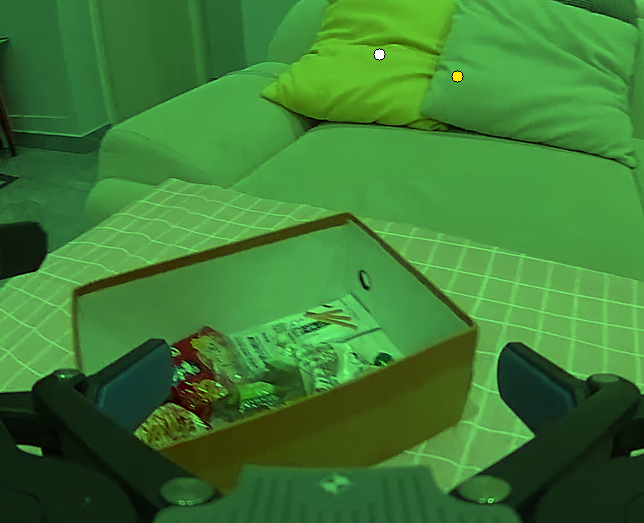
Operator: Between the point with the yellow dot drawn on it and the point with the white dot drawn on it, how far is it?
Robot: ~8.2 inches.
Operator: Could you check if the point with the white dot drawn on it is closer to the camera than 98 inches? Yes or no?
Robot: Yes.
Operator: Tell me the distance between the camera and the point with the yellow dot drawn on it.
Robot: ~37.0 inches.
